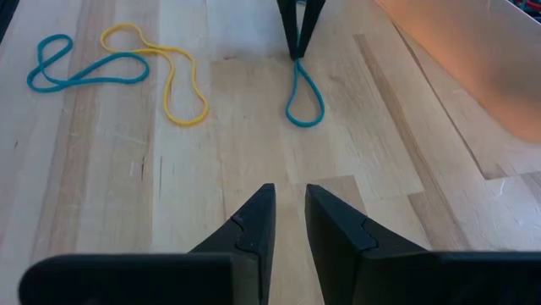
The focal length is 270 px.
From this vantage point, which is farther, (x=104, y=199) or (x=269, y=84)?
(x=269, y=84)

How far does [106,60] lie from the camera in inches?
9.29

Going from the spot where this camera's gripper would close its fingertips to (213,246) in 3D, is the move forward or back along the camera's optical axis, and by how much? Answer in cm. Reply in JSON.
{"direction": "back", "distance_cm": 4.9}

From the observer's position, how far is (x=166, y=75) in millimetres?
230

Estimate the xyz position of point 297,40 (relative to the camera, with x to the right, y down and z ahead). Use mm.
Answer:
(23, -93, 230)

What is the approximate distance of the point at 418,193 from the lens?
180mm

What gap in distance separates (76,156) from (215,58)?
132 millimetres

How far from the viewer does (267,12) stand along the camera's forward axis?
0.271m

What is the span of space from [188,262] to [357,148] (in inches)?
7.03

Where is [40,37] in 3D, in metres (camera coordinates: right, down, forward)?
(-0.212, -0.105, 0.252)

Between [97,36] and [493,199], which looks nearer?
[493,199]

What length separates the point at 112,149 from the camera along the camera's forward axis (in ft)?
0.642

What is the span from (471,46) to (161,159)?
246mm

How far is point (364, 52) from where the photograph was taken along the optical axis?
24.4cm

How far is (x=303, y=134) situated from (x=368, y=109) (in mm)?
57

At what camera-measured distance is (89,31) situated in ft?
0.840

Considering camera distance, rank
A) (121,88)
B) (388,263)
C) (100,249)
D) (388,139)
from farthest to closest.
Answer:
1. (121,88)
2. (388,139)
3. (100,249)
4. (388,263)

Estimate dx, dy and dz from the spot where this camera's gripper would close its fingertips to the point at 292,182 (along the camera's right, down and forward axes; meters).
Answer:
(0.004, 0.002, 0.075)

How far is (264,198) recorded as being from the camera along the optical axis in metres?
0.089

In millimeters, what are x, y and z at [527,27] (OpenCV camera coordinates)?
(160, -77, 169)

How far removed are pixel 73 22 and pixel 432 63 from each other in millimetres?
335

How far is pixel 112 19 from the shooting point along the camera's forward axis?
264mm

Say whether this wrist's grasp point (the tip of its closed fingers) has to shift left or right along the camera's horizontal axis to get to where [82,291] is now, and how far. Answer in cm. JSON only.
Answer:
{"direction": "left", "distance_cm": 3.5}

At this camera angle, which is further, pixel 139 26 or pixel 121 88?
pixel 139 26

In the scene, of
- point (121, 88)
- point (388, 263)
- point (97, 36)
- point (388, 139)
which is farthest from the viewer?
point (97, 36)

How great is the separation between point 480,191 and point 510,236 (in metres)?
0.030

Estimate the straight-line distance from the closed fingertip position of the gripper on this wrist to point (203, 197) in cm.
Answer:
8.9
